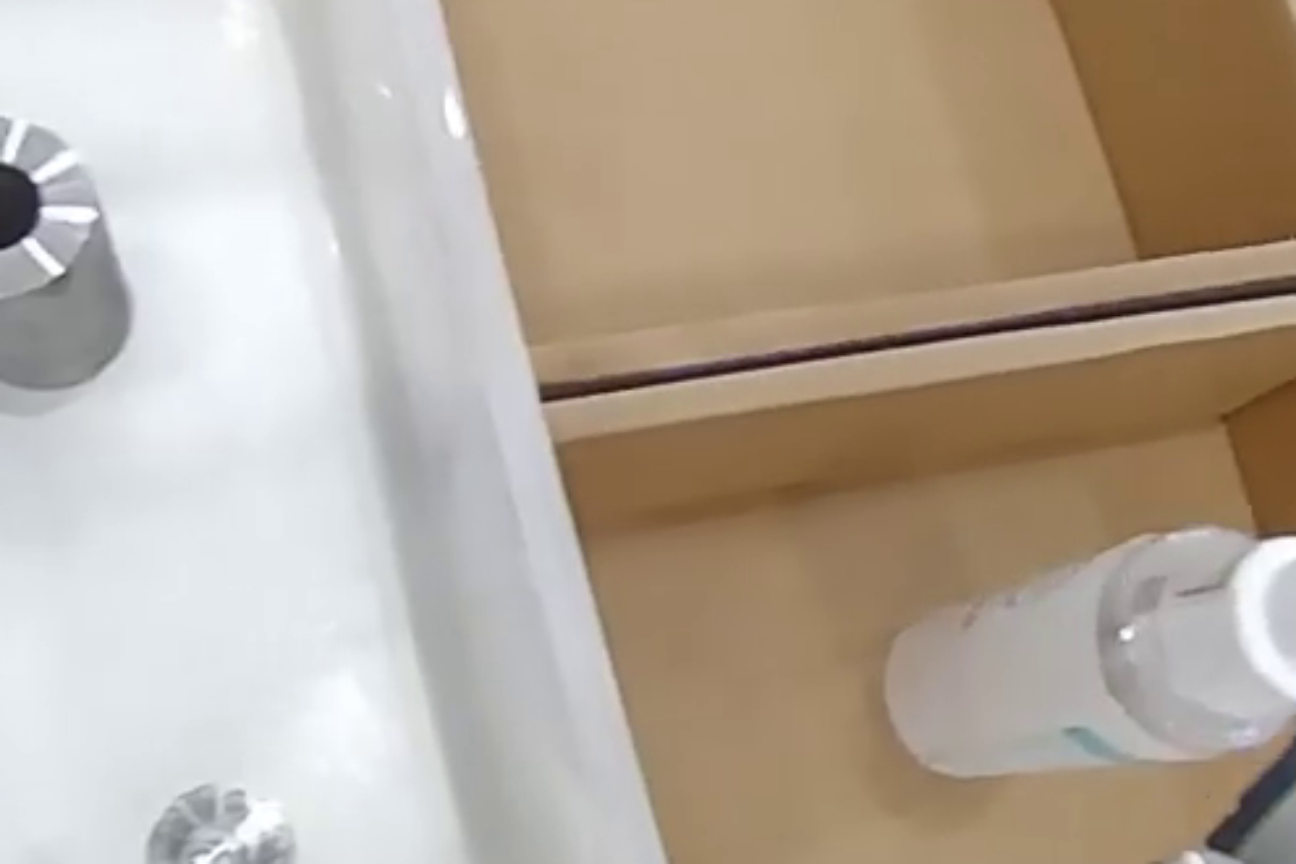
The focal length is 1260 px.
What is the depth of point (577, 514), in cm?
26.8
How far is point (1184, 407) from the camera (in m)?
0.31
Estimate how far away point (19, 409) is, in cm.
27.6
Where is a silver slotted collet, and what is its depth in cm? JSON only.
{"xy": [9, 242], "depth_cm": 24.4}
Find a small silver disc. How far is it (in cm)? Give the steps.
Location: (223, 852)
Edge pixels: (147, 856), (294, 856)
Size in pixels = 294 − 147 = 147 px
Physical size ≈ 2.6 cm
Depth = focal length × physical size ÷ size in pixels = 1260 × 2.6 ÷ 147 = 22.3 cm
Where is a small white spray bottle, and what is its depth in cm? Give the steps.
Location: (1121, 650)
Edge pixels: (1172, 533), (1206, 761)
Size in pixels = √((1206 − 1172)² + (761 − 533)²) = 231 px
Physical size ≈ 3.9 cm
Depth = focal length × physical size ÷ size in pixels = 1260 × 3.9 ÷ 231 = 21.3 cm
